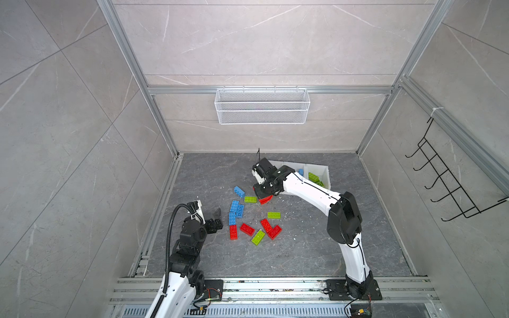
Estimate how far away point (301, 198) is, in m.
1.019
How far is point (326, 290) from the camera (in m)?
0.758
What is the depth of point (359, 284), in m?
0.636
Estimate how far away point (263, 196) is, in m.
0.813
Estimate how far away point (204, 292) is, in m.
0.738
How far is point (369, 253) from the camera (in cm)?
84.4
